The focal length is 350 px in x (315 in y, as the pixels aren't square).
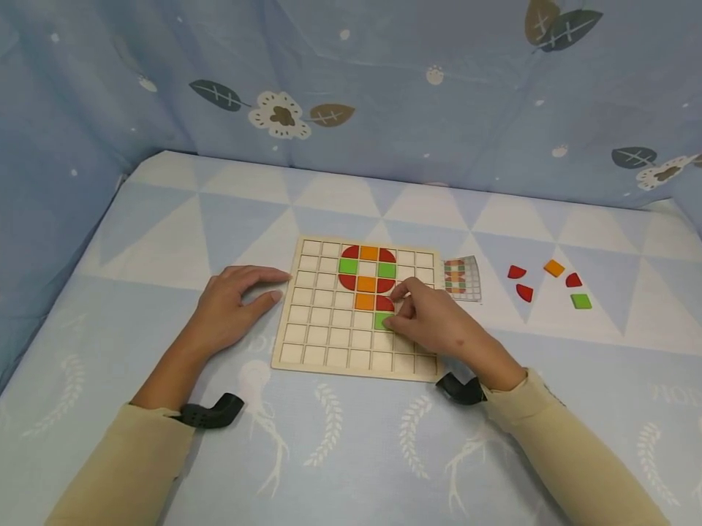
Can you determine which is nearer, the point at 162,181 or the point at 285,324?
the point at 285,324

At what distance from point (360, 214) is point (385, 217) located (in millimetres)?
41

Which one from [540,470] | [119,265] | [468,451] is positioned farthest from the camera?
[119,265]

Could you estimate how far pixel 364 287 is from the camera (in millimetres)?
503

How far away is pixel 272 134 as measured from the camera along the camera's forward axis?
21.69 inches

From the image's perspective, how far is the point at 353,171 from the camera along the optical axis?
24.06 inches

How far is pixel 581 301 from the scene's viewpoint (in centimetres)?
52.5

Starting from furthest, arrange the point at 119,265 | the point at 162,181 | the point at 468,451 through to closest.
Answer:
the point at 162,181
the point at 119,265
the point at 468,451

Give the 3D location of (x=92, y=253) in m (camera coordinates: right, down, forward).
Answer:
(-0.361, -0.014, 0.495)

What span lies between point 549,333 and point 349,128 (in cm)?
44.6

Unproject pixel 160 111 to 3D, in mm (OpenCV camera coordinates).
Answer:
(-291, -257, 539)

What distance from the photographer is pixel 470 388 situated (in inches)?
15.87

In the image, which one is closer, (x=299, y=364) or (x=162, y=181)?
(x=299, y=364)

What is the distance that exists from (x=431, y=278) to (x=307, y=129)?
1.035 feet

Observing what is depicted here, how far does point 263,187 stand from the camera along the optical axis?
586 millimetres

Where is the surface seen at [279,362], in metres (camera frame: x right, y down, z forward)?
(-0.091, 0.141, 0.441)

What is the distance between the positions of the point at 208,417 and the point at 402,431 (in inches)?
8.68

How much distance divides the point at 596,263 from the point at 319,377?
0.50m

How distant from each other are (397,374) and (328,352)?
0.313 ft

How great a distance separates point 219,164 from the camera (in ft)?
1.99

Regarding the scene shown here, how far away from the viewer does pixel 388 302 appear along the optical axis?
0.49m

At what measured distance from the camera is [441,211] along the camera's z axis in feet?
1.98

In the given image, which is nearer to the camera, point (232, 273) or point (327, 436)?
point (327, 436)
